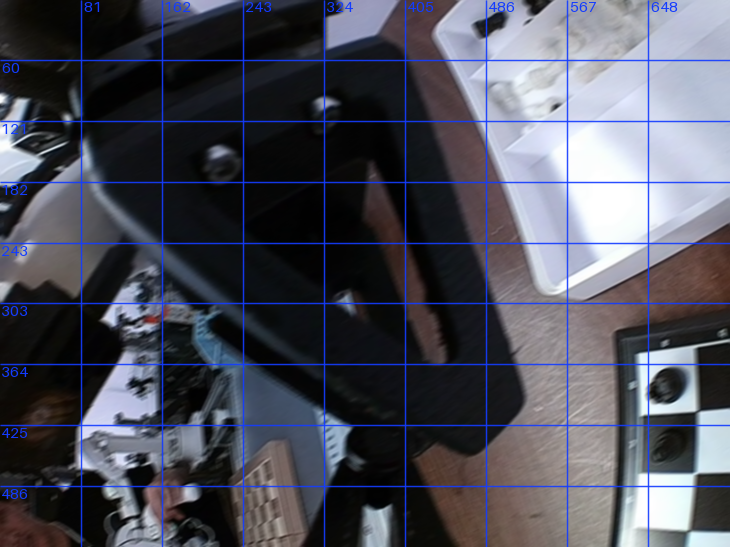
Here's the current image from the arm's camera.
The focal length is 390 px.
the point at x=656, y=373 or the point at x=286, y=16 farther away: The point at x=656, y=373
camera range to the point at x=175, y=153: 5.4 centimetres
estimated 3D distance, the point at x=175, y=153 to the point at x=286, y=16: 4.3 centimetres
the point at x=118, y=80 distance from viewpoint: 5.6 centimetres
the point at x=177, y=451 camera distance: 90.4 centimetres
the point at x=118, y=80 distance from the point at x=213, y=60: 1.9 centimetres
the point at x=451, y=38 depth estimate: 30.1 centimetres
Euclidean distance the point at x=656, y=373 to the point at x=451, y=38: 30.8 centimetres
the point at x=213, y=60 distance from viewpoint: 6.1 centimetres
